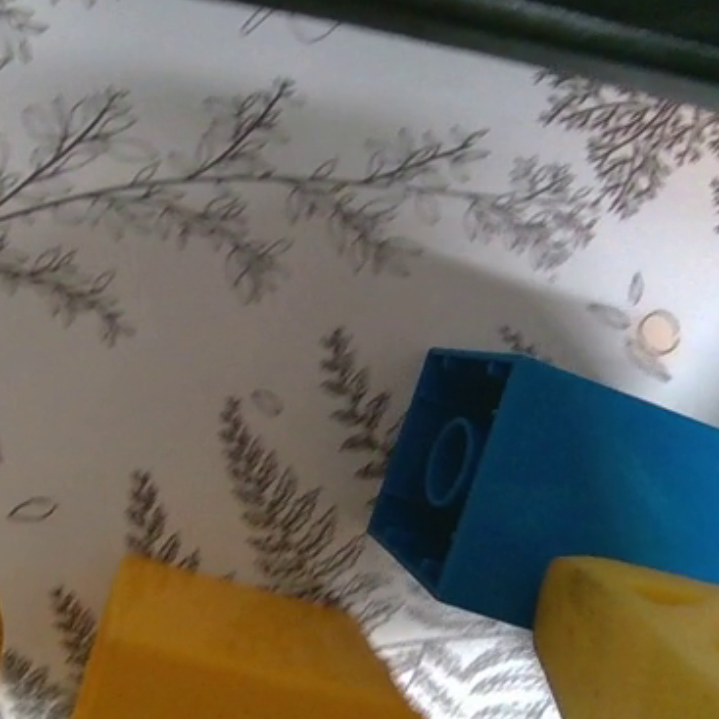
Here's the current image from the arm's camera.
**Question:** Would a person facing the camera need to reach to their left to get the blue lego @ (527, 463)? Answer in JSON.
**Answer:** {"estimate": "yes"}

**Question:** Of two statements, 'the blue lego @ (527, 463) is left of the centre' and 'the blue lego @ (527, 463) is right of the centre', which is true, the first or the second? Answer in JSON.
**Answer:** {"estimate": "the second"}

